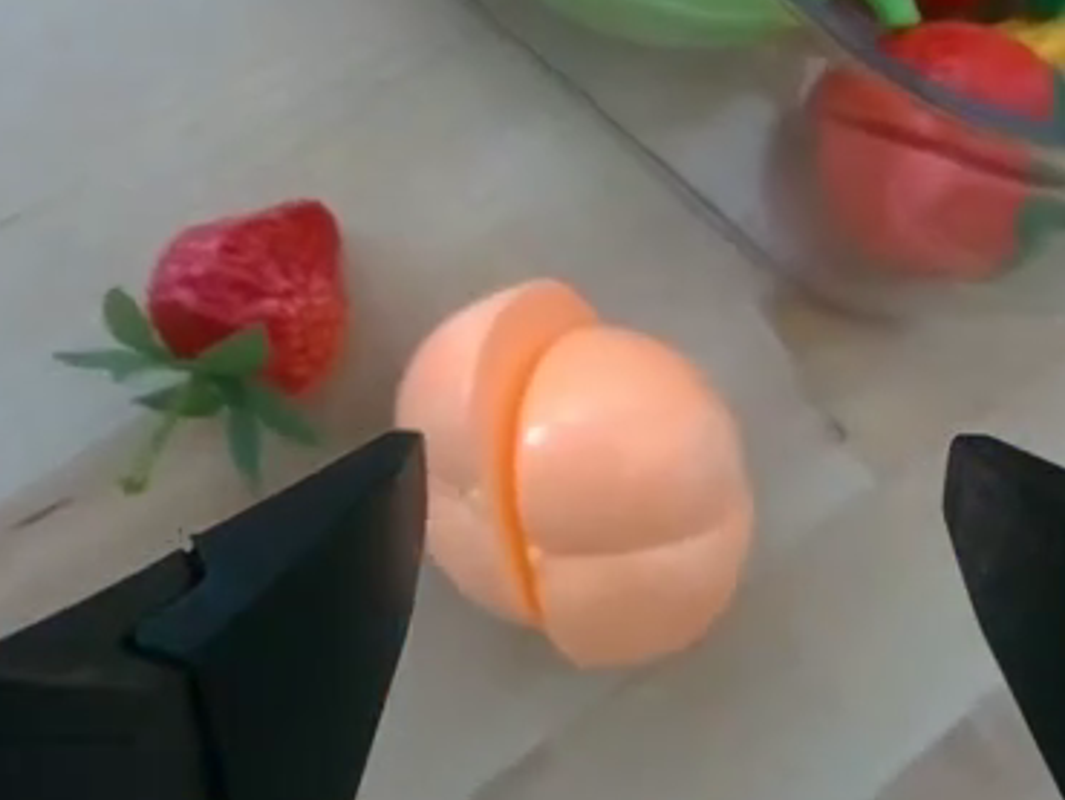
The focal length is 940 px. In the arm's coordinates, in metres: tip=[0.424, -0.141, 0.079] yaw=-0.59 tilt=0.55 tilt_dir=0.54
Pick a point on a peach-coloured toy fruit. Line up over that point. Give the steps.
Peach-coloured toy fruit: pixel (575, 420)
Going straight down, the gripper lands at: (627, 467)
Error right in the picture ~ -0.007 m
Error up in the picture ~ 0.006 m
Picture right, in the arm's axes = (cos(yaw), sin(yaw)) = (cos(-0.59), sin(-0.59)) = (0.831, -0.556)
Picture up, in the arm's axes = (-sin(yaw), cos(yaw)) = (0.556, 0.831)
Move = error right * picture right + error up * picture up = -0.007 * (0.831, -0.556) + 0.006 * (0.556, 0.831) = (-0.002, 0.009) m
Target = tip + move = (0.424, -0.141) + (-0.002, 0.009) = (0.422, -0.132) m
Distance to move = sqrt((-0.002)**2 + 0.009**2) = 0.009 m
Already lined up (within 0.02 m)? 0.009 < 0.02, so yes
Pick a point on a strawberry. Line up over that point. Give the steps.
Strawberry: pixel (240, 327)
Going straight down, the gripper lands at: (627, 467)
Error right in the picture ~ -0.055 m
Error up in the picture ~ 0.021 m
Picture right, in the arm's axes = (cos(yaw), sin(yaw)) = (cos(-0.59), sin(-0.59)) = (0.831, -0.556)
Picture up, in the arm's axes = (-sin(yaw), cos(yaw)) = (0.556, 0.831)
Move = error right * picture right + error up * picture up = -0.055 * (0.831, -0.556) + 0.021 * (0.556, 0.831) = (-0.034, 0.048) m
Target = tip + move = (0.424, -0.141) + (-0.034, 0.048) = (0.390, -0.093) m
Distance to move = sqrt((-0.034)**2 + 0.048**2) = 0.059 m
Already lined up (within 0.02 m)? 0.059 >= 0.02, so no
